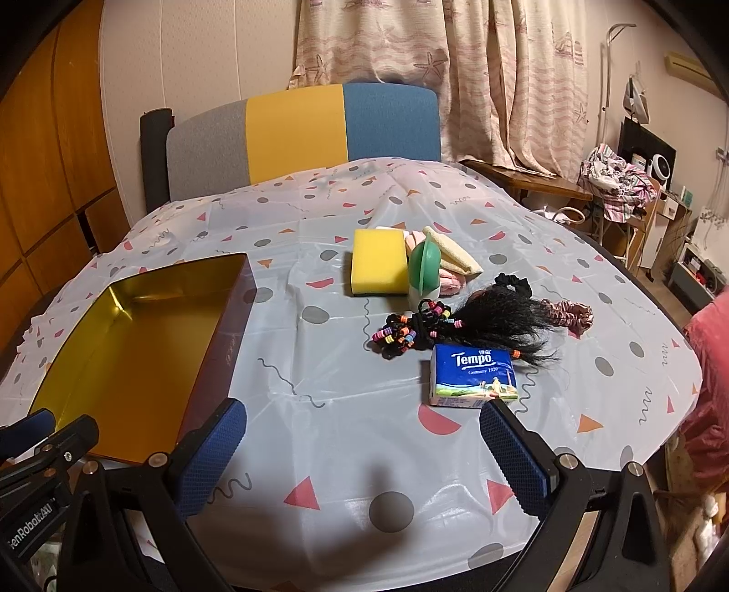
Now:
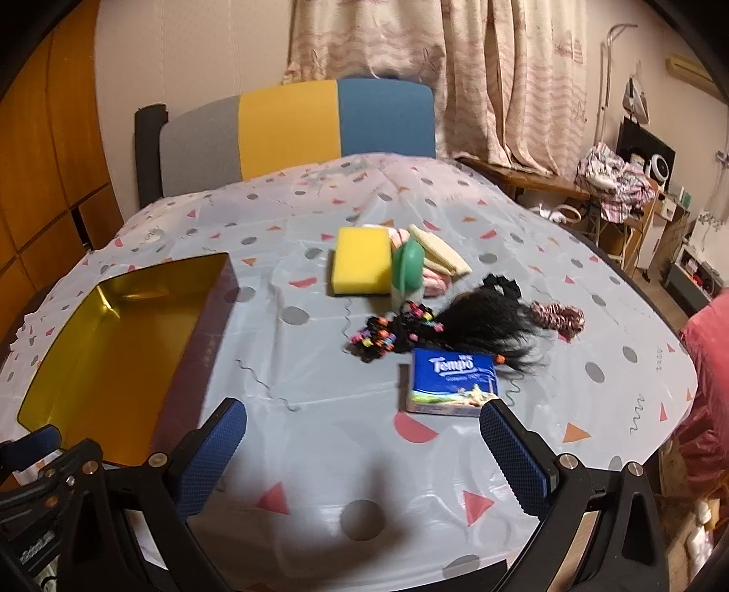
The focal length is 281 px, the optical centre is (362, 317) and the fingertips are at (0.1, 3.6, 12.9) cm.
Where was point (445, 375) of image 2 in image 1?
[467, 369]
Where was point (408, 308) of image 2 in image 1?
[427, 306]
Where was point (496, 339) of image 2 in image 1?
[512, 335]
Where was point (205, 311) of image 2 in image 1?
[226, 311]
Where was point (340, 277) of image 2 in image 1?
[358, 277]
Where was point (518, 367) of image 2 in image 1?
[533, 361]
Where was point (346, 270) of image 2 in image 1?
[364, 271]
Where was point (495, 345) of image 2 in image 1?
[511, 340]
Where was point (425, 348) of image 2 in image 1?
[444, 344]
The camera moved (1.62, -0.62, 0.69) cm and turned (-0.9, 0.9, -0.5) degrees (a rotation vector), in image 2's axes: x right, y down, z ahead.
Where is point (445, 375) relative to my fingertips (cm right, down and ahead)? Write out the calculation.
Same point in image 1: (467, 369)
Lens distortion: too large to triangulate
Depth ≈ 21.5 cm
Right of the camera ≈ 6.7 cm
Down from the camera ≈ 4.6 cm
From the fingertips = (right, down, depth) - fingertips = (6.7, 4.6, 21.5) - (0.1, 3.6, 12.9) = (6.6, 1.0, 8.6) cm
Is that point where the fingertips would close? no
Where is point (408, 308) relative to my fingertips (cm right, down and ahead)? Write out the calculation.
Same point in image 1: (427, 306)
Lens distortion: small
With the camera's turn undone = (427, 306) rotated by (0.9, -0.9, 0.5) degrees = (423, 302)
Parallax in x = 423 - 408 = 15 px
Pixels from centre = 423 - 362 = 61 px
Depth = (focal length · move right - pixels from centre · move ahead) / parallax = (281 · 1.62 - 61 · 0.69) / 15 = (455.22 - 42.09) / 15 = 413.13 / 15 = 27.5 cm
Right of the camera = (x - centre x) · depth / focal length = (408 - 362) · 27.5 / 281 = 4.5 cm
Down from the camera = (y - centre y) · depth / focal length = (308 - 317) · 27.5 / 281 = -0.9 cm
From the fingertips = (right, down, depth) - fingertips = (4.5, -0.9, 27.5) - (0.1, 3.6, 12.9) = (4.4, -4.5, 14.6) cm
Is that point where the fingertips would close? no
